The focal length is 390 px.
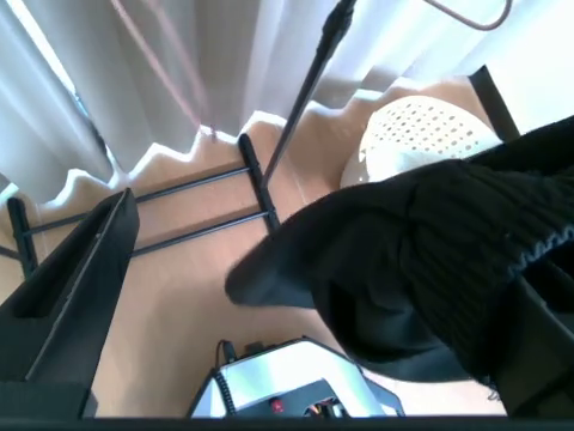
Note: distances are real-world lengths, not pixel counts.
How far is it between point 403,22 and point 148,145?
2.633 feet

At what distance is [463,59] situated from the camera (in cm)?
141.6

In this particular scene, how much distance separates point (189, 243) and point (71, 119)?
502 mm

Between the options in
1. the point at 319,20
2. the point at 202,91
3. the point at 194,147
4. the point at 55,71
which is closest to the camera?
the point at 55,71

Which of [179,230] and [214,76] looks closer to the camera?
[214,76]

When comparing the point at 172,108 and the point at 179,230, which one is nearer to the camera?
the point at 172,108

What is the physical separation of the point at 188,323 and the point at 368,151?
707mm

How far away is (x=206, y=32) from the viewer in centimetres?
84.2

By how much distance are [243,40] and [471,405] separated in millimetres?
1254

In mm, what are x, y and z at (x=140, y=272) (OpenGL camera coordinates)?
(-442, -171, -1148)

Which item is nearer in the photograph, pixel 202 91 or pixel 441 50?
pixel 202 91

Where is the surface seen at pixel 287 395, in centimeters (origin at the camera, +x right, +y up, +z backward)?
(0.1, -42.1, -91.5)

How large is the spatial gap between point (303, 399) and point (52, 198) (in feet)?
3.05

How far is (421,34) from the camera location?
113.7cm

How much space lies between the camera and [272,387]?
0.91 m

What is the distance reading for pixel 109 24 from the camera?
2.333 ft

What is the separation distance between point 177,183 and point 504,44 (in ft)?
3.90

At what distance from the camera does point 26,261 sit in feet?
3.53

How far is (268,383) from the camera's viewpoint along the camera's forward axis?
3.002 feet

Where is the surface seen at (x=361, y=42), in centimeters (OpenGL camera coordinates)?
(19.4, 45.4, -104.1)

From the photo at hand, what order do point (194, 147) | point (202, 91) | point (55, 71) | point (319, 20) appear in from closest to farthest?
point (55, 71), point (319, 20), point (202, 91), point (194, 147)

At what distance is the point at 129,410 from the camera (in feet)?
3.43

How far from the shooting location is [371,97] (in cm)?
145.5
